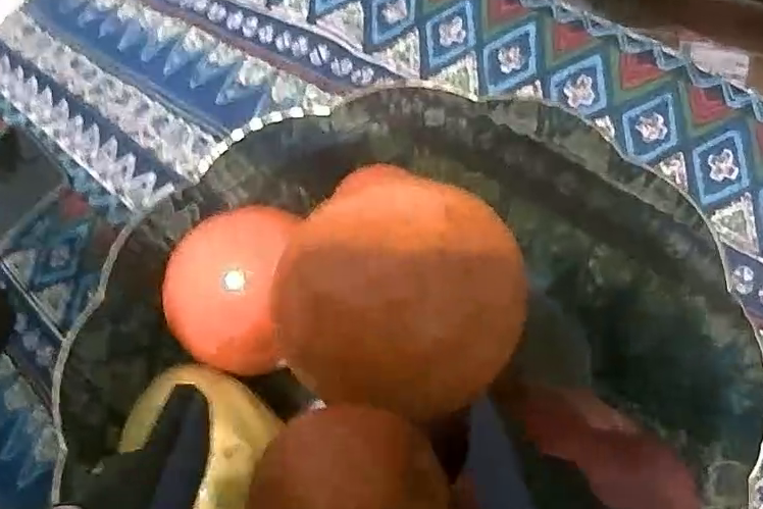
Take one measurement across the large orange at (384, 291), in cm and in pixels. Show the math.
Physical size ≈ 5.7 cm
Edges: (278, 270), (524, 321)
Apparent size = √((524 - 278)² + (321 - 270)²) = 251 px
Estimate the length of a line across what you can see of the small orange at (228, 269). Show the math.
Physical size ≈ 5.6 cm
Edges: (215, 368), (237, 209)
Apparent size = √((237 - 215)² + (368 - 209)²) = 161 px
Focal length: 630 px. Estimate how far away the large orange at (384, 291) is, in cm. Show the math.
Distance from the camera = focal length × physical size / apparent size = 630 × 5.7 / 251 = 14.3 cm
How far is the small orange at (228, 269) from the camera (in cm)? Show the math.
Distance from the camera = focal length × physical size / apparent size = 630 × 5.6 / 161 = 21.9 cm
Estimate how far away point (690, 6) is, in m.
0.540
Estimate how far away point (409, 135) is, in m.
0.261
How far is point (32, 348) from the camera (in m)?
0.279
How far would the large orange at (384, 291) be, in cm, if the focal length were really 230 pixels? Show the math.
Distance from the camera = focal length × physical size / apparent size = 230 × 5.7 / 251 = 5.2 cm
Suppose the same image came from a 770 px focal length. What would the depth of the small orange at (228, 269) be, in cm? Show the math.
Distance from the camera = focal length × physical size / apparent size = 770 × 5.6 / 161 = 26.8 cm
